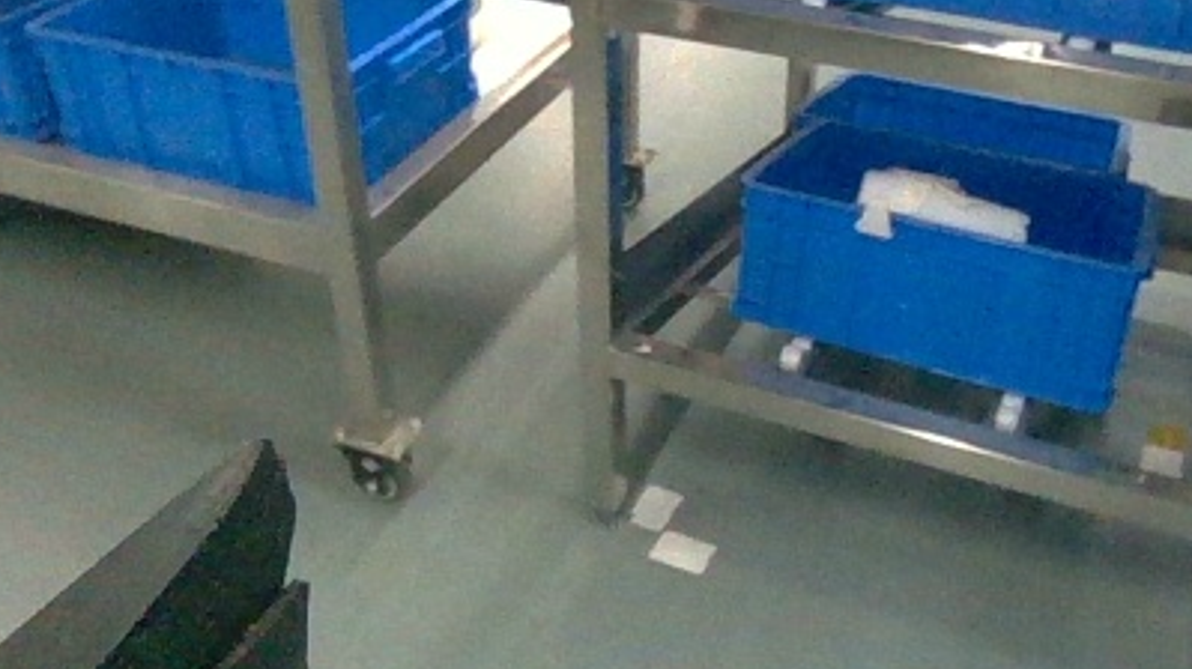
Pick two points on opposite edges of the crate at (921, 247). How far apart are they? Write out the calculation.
Actual size: about 41.1 cm
Edge pixels: (745, 202), (1133, 302)
Size in pixels = sqrt((1133 - 745)^2 + (302 - 202)^2) = 401 px
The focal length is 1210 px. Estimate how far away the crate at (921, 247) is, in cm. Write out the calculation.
Distance = focal length * actual size / size in pixels = 1210 * 41.1 / 401 = 124.0 cm
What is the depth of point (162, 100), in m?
1.366
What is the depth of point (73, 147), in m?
1.471
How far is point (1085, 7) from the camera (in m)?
1.003
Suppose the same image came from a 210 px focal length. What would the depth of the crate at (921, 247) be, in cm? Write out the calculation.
Distance = focal length * actual size / size in pixels = 210 * 41.1 / 401 = 21.5 cm
